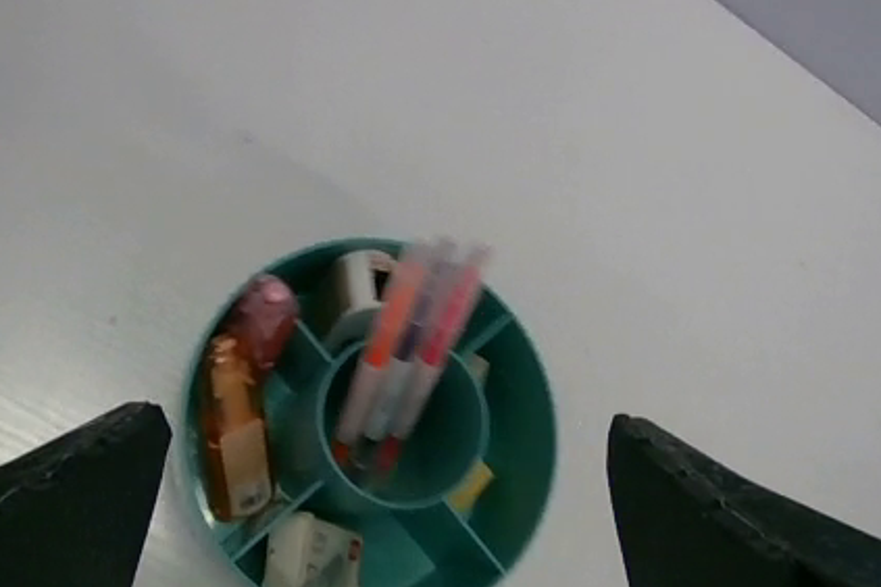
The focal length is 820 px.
[request] For alignment with the round teal plastic desk organiser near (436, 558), what lateral step should the arm take? Roughly is fine.
[reply] right by 15 millimeters
[request] How much further along its pointing direction must the tool tip go to reach the level of the round teal plastic desk organiser?
Options: 222 millimeters | 153 millimeters | 106 millimeters | 73 millimeters
[reply] 73 millimeters
